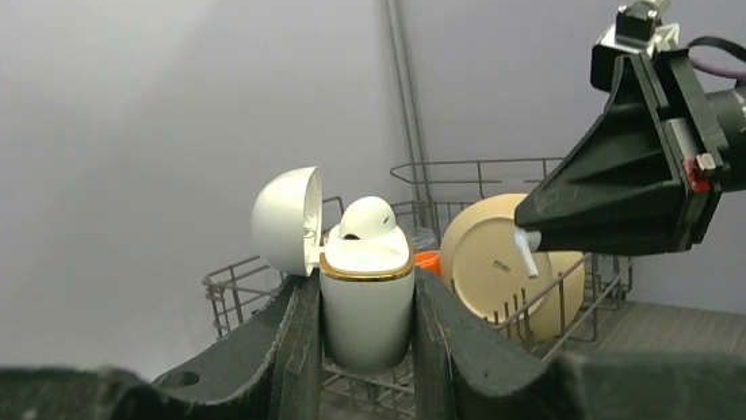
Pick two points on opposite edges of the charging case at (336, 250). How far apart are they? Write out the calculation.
Real span ≈ 5.1 cm
Opposite edges: (284, 173), (405, 352)
Span in pixels = sqrt((405 - 284)^2 + (352 - 173)^2) = 216 px
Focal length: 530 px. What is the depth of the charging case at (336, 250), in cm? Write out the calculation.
Depth = focal length * real span / span in pixels = 530 * 5.1 / 216 = 12.5 cm
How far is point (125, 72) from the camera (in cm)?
67.8
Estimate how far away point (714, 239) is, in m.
0.75
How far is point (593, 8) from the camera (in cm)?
78.4
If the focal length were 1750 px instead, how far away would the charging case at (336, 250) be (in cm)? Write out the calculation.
Depth = focal length * real span / span in pixels = 1750 * 5.1 / 216 = 41.3 cm
